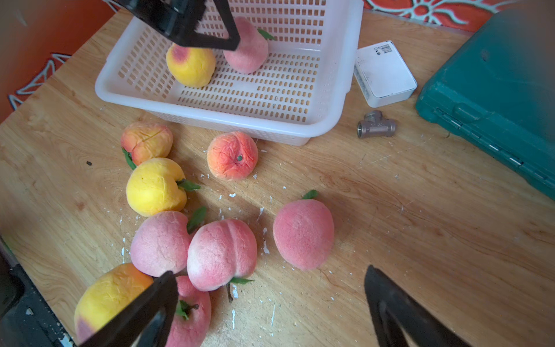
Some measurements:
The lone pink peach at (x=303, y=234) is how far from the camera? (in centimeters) around 20.7 centimeters
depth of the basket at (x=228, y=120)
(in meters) around 0.225 meters
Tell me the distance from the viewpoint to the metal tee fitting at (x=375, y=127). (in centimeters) around 28.6 centimeters
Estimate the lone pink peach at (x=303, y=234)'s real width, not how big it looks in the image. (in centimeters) around 7.0 centimeters
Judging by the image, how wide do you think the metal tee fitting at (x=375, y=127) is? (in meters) around 0.036 meters
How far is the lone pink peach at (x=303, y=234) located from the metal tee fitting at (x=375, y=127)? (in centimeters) around 18.8 centimeters
